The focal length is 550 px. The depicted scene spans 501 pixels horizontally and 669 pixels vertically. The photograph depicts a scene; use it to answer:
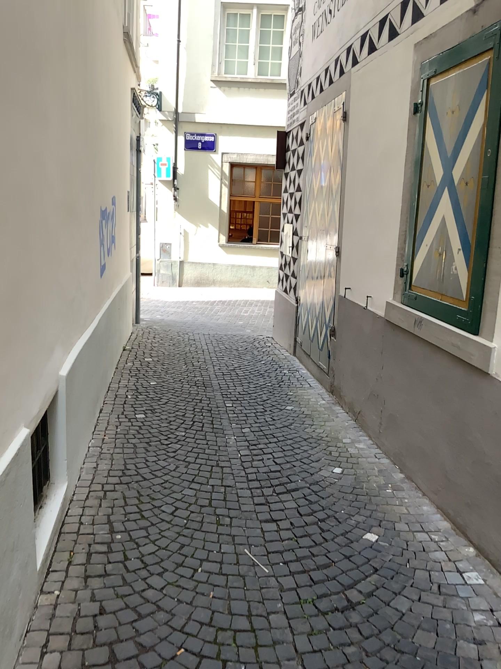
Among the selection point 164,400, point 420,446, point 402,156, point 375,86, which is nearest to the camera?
point 420,446

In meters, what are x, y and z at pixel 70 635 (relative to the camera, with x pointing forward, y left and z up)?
(2.08, 0.67, -1.15)

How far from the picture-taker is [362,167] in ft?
14.4

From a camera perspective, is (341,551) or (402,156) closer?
(341,551)

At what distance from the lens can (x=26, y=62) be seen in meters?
2.08

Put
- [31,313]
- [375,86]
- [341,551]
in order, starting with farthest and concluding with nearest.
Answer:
[375,86]
[341,551]
[31,313]

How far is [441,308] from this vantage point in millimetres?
3246

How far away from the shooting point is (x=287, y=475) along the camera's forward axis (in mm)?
3600

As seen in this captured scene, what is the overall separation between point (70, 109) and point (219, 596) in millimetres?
2555

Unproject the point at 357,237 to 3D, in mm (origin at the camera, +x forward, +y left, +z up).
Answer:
(4461, -869, 717)

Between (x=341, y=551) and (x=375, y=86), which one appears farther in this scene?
(x=375, y=86)

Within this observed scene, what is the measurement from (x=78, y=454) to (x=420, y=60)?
10.5 ft

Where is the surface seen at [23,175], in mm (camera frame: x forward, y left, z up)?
(2025, 825, 554)

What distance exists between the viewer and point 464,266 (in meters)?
2.98

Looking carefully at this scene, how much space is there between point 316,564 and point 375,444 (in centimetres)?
160

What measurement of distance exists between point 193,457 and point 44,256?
1.88 m

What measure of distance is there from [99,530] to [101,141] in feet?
10.0

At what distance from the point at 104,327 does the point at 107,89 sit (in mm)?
1994

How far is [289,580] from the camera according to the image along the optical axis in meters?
2.54

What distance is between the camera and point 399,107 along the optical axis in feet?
12.3

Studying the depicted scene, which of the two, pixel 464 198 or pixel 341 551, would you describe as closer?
pixel 341 551

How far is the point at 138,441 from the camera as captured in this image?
3945 mm

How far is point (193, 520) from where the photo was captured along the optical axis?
9.80 feet
